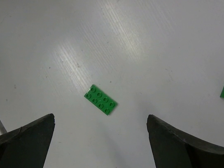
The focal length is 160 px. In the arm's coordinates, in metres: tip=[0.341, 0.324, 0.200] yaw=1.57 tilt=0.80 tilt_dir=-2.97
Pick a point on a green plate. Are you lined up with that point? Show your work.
Green plate: pixel (100, 100)
Where the gripper would land, going straight down: (120, 98)
Gap right in the picture ~ -0.039 m
Gap up in the picture ~ -0.003 m
Picture right, in the arm's axes = (cos(yaw), sin(yaw)) = (cos(1.57), sin(1.57)) = (0.001, 1.000)
Picture up, in the arm's axes = (-sin(yaw), cos(yaw)) = (-1.000, 0.001)
Move = gap right * picture right + gap up * picture up = -0.039 * (0.001, 1.000) + (-0.003) * (-1.000, 0.001) = (0.003, -0.039) m
Goal = tip + move = (0.341, 0.324) + (0.003, -0.039) = (0.344, 0.285) m
Distance to move = sqrt(0.003**2 + (-0.039)**2) = 0.039 m
Lined up (within 0.02 m)? 0.039 >= 0.02, so no
